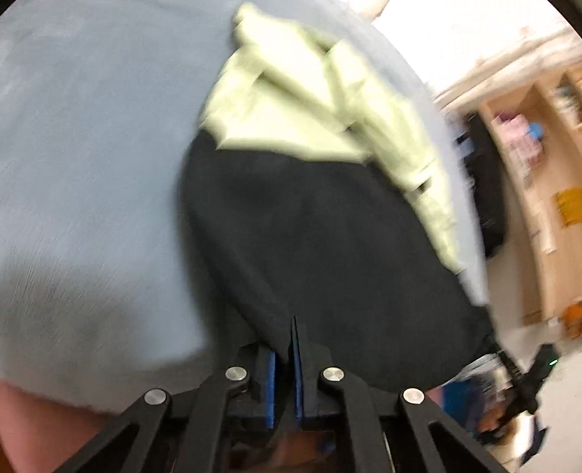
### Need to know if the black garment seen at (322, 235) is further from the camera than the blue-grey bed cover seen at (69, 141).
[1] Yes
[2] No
[1] Yes

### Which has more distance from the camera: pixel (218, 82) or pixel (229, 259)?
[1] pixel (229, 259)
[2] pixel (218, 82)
[2] pixel (218, 82)

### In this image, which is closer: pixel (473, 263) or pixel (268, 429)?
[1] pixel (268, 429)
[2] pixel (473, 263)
[1] pixel (268, 429)

